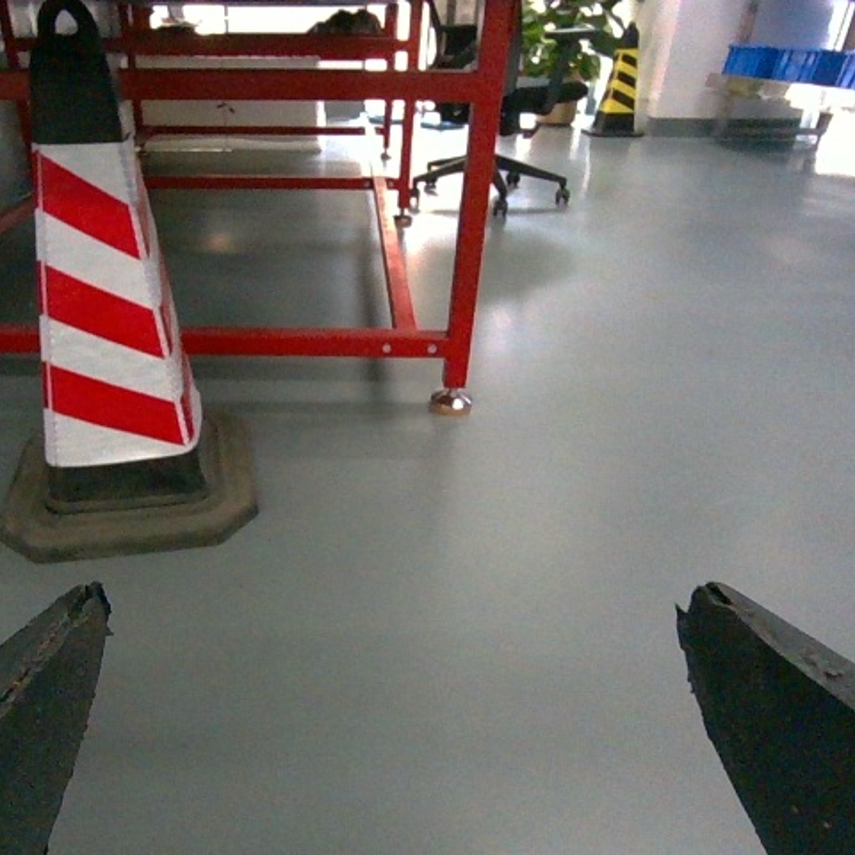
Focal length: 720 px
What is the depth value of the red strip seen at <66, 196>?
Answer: roughly 86.5 centimetres
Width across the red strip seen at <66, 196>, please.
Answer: roughly 5.5 centimetres
